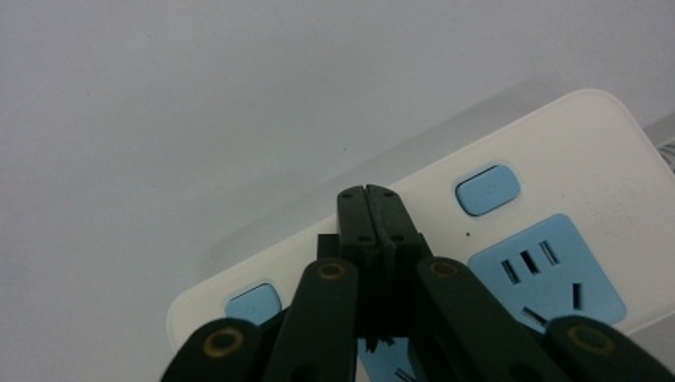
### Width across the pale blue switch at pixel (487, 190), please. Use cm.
1.2 cm

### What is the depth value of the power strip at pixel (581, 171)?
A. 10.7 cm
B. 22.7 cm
A

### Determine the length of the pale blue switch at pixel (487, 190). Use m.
0.019 m

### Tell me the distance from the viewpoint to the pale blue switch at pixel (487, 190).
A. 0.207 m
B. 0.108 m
B

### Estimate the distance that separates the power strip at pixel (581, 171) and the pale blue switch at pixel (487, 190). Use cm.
3.0 cm

